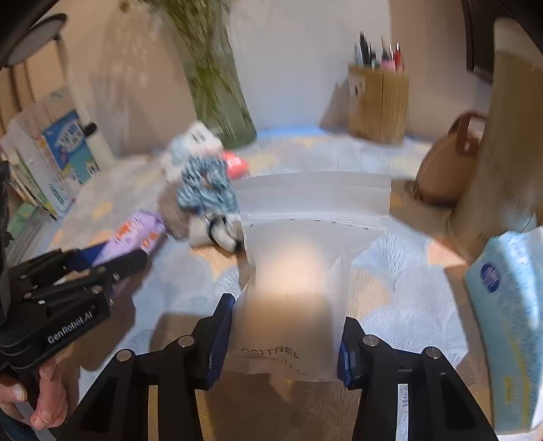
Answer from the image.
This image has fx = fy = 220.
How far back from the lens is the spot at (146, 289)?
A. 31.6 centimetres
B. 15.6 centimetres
B
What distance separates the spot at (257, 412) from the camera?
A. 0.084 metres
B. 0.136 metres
A
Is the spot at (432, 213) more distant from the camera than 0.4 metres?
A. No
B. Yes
A
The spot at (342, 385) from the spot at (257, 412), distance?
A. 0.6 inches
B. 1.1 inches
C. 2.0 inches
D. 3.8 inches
C
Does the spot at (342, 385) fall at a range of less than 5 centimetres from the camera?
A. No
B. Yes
A
